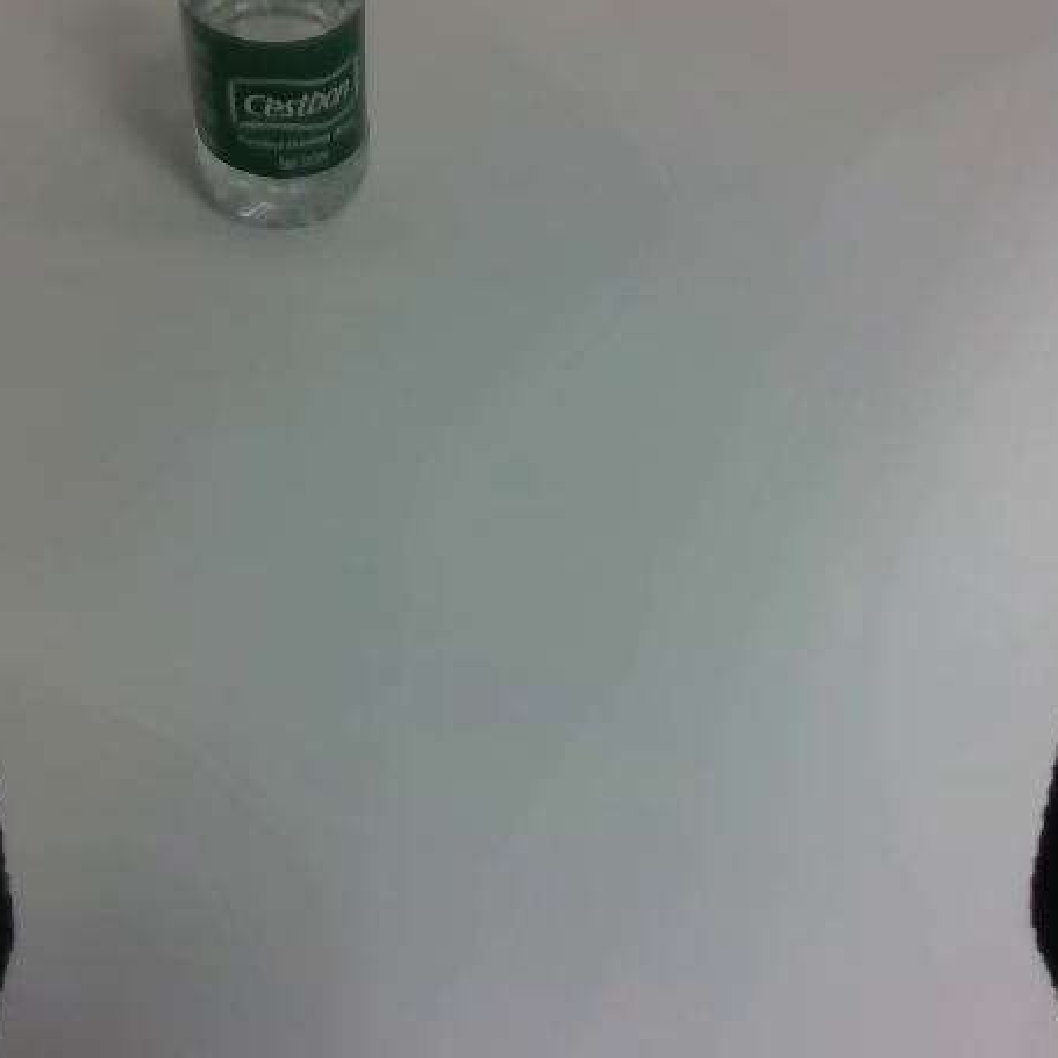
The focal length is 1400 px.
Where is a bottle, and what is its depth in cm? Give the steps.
Position in the image: (277, 105)
Edges: (190, 85), (362, 82)
Apparent span = sqrt((362 - 190)**2 + (85 - 82)**2) = 172 px
True span ~ 5.1 cm
Depth = focal length * true span / apparent span = 1400 * 5.1 / 172 = 41.5 cm
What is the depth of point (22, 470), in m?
0.39
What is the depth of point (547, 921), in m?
0.32
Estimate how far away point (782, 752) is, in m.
0.36
